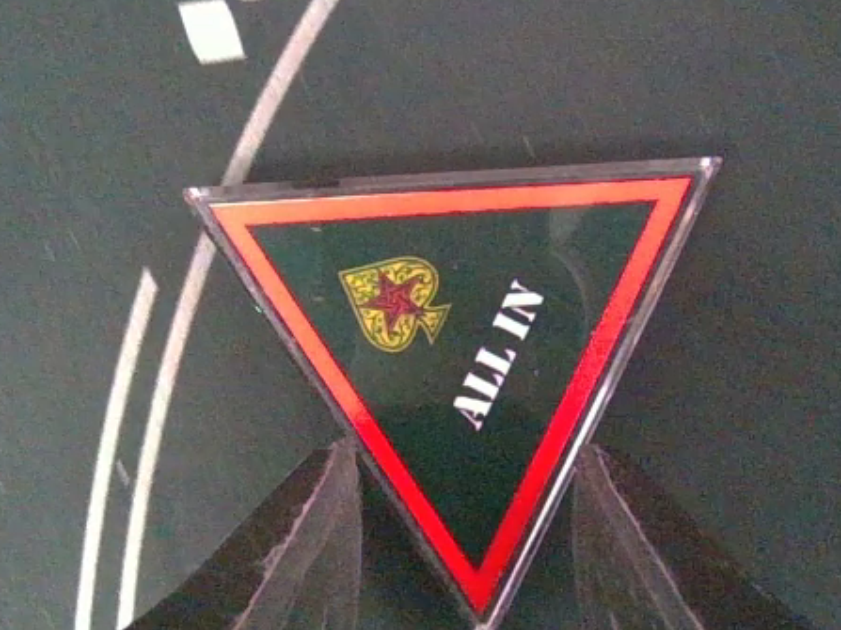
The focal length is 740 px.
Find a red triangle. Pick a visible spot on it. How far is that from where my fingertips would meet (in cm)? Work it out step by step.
Where the fingertips would meet: pixel (467, 482), depth ≈ 9.6 cm
Red triangle: pixel (234, 213), depth ≈ 9.3 cm
Forward = object depth - fingertip depth = 9.3 - 9.6 = -0.3 cm
Right of the fingertips ≈ -3.0 cm
Down from the fingertips ≈ -3.5 cm
Distance = sqrt(forward^2 + right^2 + down^2) = sqrt((-0.3)^2 + (-3.0)^2 + (-3.5)^2) = 4.6 cm
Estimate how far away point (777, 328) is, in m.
0.103
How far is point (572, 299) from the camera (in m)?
0.093
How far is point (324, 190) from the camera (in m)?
0.094
